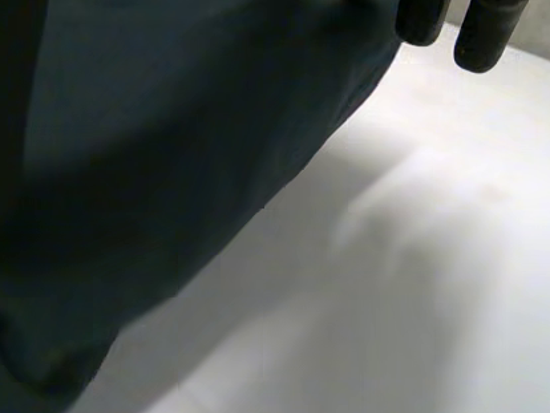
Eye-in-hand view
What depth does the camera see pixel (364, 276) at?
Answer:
~12.5 in
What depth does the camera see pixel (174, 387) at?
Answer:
~10.2 in
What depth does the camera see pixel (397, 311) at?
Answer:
~12.0 in
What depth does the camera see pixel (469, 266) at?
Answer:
~13.2 in
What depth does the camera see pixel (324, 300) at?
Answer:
~12.0 in
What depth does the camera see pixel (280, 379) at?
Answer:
~10.6 in
